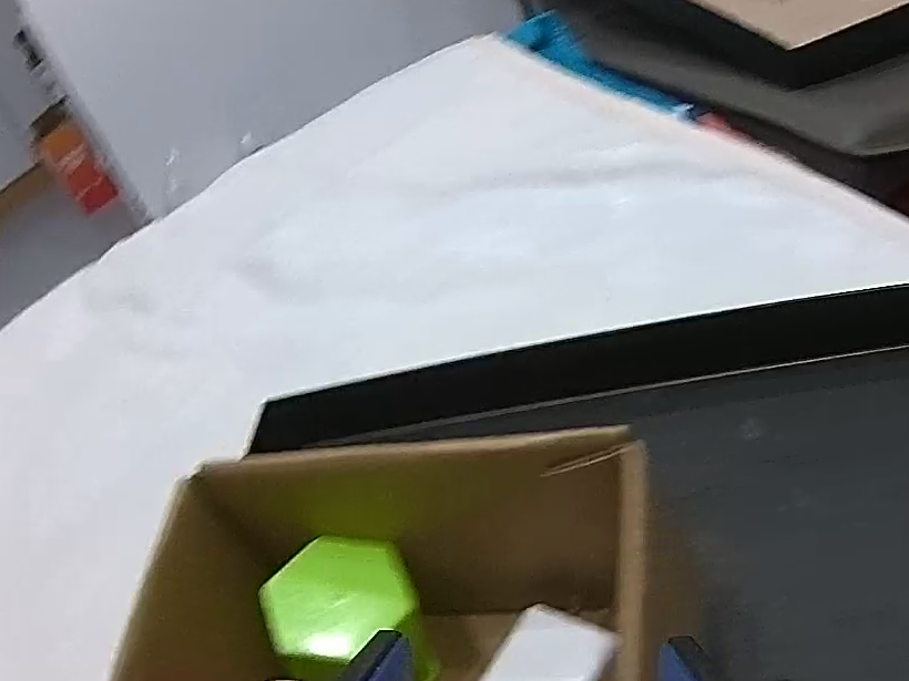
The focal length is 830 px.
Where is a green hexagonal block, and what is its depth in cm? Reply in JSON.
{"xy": [345, 589], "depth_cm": 27.2}
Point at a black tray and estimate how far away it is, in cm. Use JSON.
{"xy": [881, 554], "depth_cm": 29.2}
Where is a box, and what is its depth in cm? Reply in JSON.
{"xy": [499, 524], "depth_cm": 26.9}
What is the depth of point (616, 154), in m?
0.515
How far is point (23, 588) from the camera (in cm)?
42.4
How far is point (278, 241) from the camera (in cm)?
57.8
